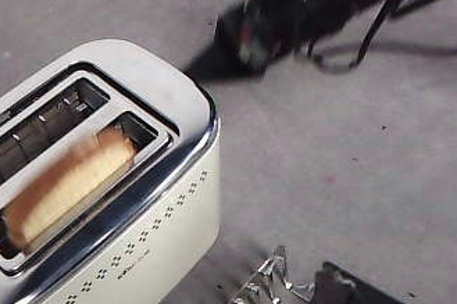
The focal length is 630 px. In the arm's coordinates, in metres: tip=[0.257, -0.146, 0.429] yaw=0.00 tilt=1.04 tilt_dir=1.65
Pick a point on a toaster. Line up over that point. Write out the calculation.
Toaster: at (57, 303)
Spot straight below the gripper: below the image
Error right in the image ≈ -0.094 m
Error up in the image ≈ 0.126 m
Image right, in the arm's axes = (cos(yaw), sin(yaw)) = (cos(0.00), sin(0.00)) = (1.000, 0.000)
Image up, in the arm's axes = (-sin(yaw), cos(yaw)) = (0.000, 1.000)
Move = error right × image right + error up × image up = -0.094 × (1.000, 0.000) + 0.126 × (0.000, 1.000) = (-0.094, 0.126) m
Goal = tip + move = (0.257, -0.146) + (-0.094, 0.126) = (0.163, -0.020) m
Distance to move = √((-0.094)² + 0.126²) = 0.157 m
Lined up before moving (within 0.02 m)? 0.157 ≥ 0.02, so no
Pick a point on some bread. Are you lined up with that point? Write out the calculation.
Bread: at (103, 154)
Spot straight below the gripper: below the image
Error right in the image ≈ -0.059 m
Error up in the image ≈ 0.214 m
Image right, in the arm's axes = (cos(yaw), sin(yaw)) = (cos(0.00), sin(0.00)) = (1.000, 0.000)
Image up, in the arm's axes = (-sin(yaw), cos(yaw)) = (0.000, 1.000)
Move = error right × image right + error up × image up = -0.059 × (1.000, 0.000) + 0.214 × (0.000, 1.000) = (-0.059, 0.214) m
Goal = tip + move = (0.257, -0.146) + (-0.059, 0.214) = (0.198, 0.068) m
Distance to move = √((-0.059)² + 0.214²) = 0.222 m
Lined up (within 0.02 m)? 0.222 ≥ 0.02, so no
